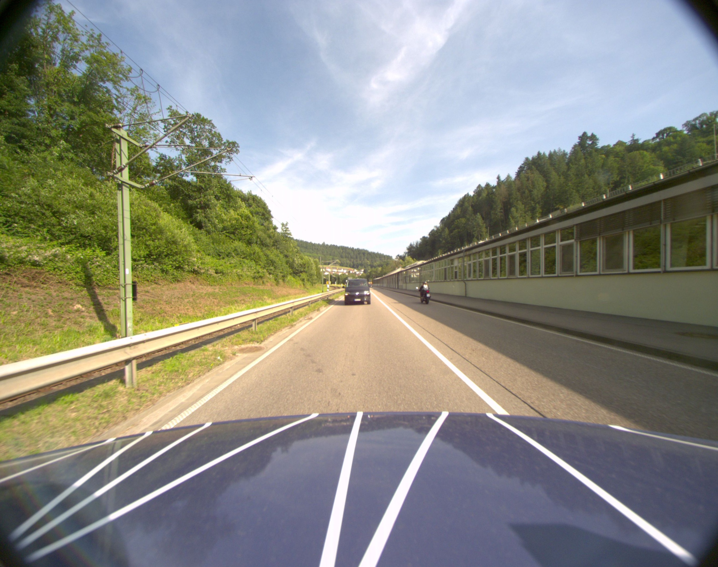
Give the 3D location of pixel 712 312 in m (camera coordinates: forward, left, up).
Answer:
(6.46, -9.02, -0.67)

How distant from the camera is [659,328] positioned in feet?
23.2

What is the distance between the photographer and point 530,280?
44.0ft

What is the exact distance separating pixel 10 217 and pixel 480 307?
90.1ft

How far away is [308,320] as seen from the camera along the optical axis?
12.1m

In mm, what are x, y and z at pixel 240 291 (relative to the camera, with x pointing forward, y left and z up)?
(25662, 12200, -575)

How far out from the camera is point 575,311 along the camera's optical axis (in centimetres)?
1059

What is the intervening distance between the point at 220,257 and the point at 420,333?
37.4 m

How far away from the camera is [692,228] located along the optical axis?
296 inches

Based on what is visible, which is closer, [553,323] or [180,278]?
[553,323]

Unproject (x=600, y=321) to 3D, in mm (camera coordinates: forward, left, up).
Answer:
(8356, -7944, -1180)

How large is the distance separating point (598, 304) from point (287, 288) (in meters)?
39.7

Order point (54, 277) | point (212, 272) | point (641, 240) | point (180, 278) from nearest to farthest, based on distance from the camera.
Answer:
point (641, 240)
point (54, 277)
point (180, 278)
point (212, 272)

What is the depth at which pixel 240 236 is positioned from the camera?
46.8 metres

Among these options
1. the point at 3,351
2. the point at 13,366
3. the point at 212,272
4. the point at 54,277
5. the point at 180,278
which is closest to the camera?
the point at 13,366

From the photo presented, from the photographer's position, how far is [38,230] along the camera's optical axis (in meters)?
14.6

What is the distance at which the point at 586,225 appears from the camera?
10.1m

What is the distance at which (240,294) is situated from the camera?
2507cm

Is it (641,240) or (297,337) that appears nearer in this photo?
(297,337)

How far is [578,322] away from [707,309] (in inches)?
103

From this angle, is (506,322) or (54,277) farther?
(54,277)

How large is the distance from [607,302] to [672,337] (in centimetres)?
360

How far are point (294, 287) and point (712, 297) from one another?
52.4 metres
